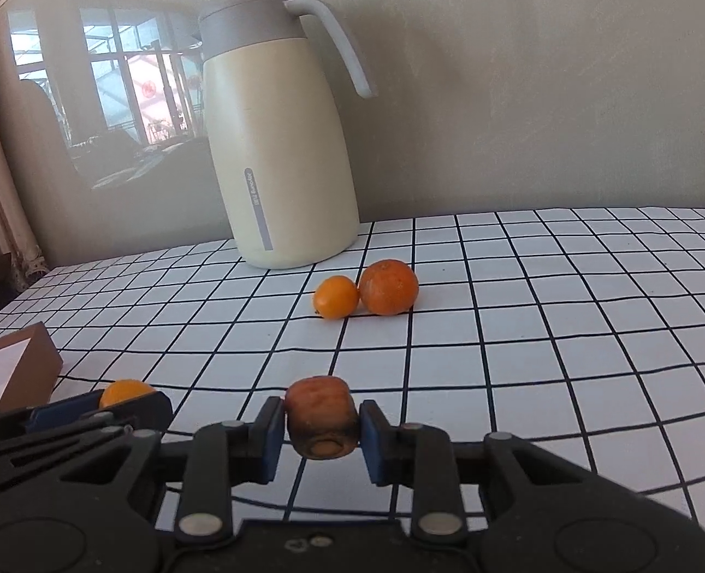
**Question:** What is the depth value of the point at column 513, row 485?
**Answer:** 0.065 meters

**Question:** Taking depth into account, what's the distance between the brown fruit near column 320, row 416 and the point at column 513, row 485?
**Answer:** 0.075 meters

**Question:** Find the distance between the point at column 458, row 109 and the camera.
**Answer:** 0.422 meters

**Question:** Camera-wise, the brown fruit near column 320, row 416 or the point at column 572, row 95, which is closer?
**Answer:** the brown fruit near column 320, row 416

